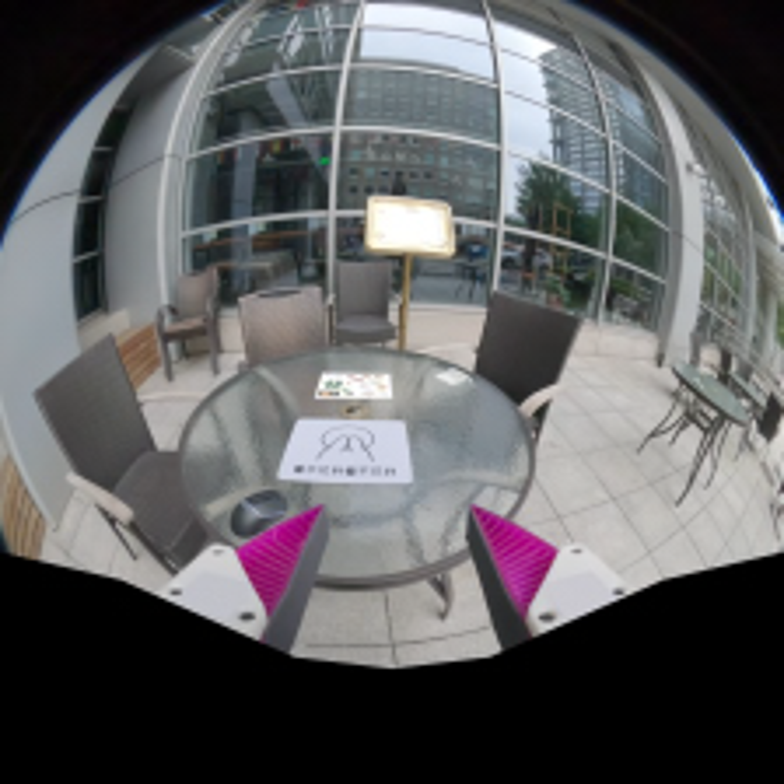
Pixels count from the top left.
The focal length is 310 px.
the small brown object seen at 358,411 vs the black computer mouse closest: the black computer mouse
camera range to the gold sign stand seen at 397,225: 1331mm
